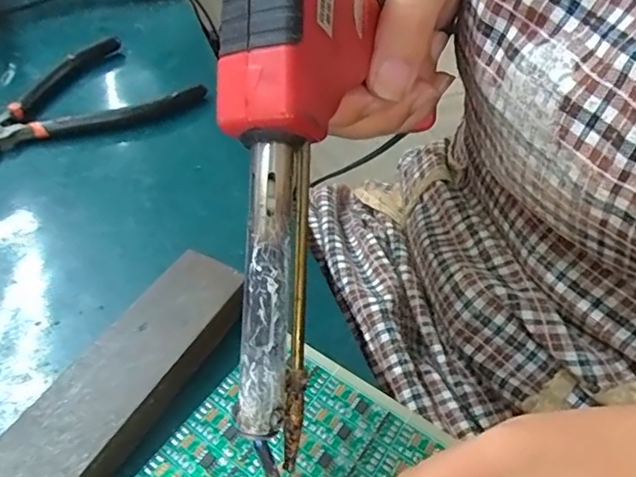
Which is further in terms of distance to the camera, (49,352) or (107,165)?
(107,165)

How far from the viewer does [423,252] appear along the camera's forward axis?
10.85 inches

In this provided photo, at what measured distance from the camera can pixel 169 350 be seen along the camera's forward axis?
7.20 inches

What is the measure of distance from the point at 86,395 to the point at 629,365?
21.2 centimetres

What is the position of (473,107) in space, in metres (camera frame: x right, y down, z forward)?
(0.070, -0.059, 0.227)

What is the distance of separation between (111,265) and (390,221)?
176mm

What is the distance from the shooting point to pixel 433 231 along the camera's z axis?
28.0 cm

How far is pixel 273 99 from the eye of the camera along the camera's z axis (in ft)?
0.452

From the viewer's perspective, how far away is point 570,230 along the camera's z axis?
0.613 ft

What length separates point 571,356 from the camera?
8.36 inches

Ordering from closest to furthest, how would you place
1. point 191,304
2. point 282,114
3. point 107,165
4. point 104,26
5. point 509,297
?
point 282,114, point 191,304, point 509,297, point 107,165, point 104,26

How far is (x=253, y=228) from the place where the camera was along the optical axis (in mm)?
146

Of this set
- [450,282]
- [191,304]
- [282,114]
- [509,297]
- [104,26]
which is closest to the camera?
[282,114]

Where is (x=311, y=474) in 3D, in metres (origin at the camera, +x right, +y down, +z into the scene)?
(-0.002, 0.080, 0.172)

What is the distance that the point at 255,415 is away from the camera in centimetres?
14.1

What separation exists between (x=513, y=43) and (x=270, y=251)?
0.391 ft

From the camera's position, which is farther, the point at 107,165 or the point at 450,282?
the point at 107,165

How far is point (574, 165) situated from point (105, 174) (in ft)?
0.760

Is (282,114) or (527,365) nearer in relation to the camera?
(282,114)

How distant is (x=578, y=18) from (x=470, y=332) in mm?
139

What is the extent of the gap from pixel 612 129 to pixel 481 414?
14.8 centimetres

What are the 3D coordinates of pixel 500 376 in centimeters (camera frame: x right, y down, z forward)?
(8.2, 6.2, 22.8)

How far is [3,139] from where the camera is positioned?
286 millimetres
